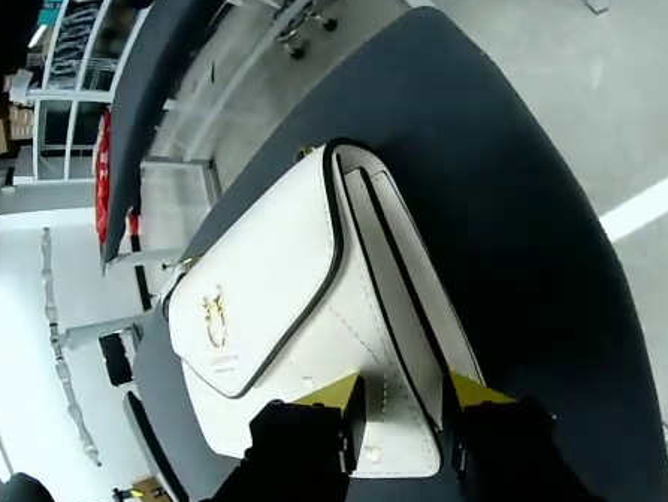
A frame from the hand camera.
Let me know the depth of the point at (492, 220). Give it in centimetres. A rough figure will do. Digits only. 12
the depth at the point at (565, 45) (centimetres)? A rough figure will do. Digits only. 58
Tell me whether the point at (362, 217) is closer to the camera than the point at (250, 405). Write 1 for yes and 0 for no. 1
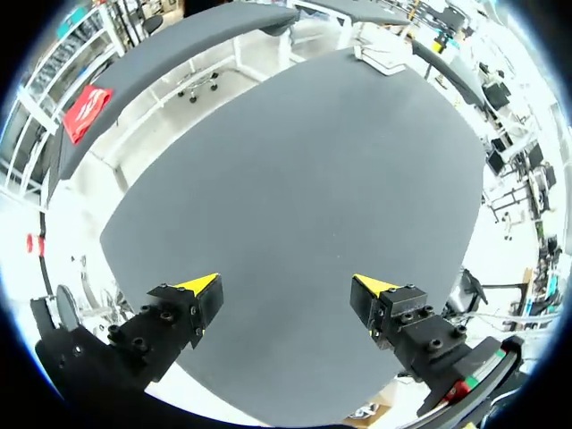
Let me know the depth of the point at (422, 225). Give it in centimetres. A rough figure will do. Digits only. 32
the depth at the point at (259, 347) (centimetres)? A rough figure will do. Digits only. 26
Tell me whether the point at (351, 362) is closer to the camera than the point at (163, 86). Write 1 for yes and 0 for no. 1
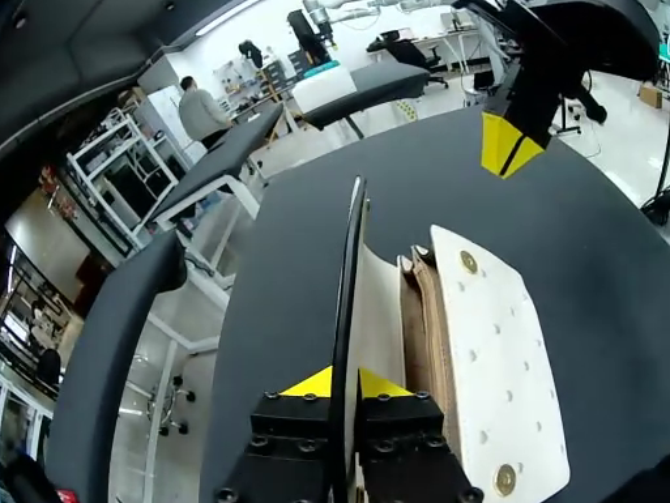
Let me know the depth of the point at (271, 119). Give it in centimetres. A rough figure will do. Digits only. 198
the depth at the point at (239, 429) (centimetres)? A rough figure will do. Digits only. 28
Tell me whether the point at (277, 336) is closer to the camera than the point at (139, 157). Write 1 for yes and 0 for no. 1
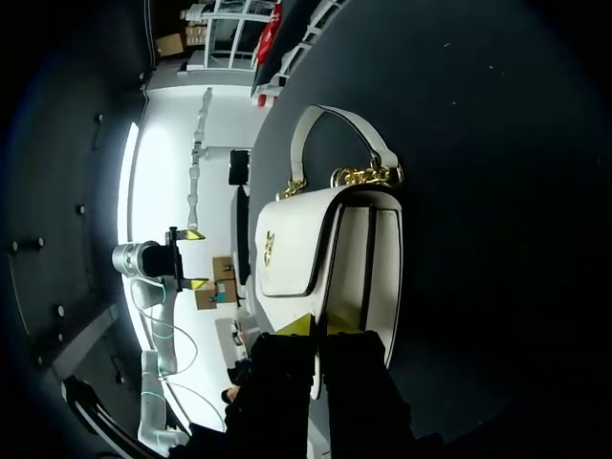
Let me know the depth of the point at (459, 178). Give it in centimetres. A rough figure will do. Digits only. 8
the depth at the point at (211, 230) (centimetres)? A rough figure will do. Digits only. 259
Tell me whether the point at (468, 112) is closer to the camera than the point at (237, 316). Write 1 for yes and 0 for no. 1
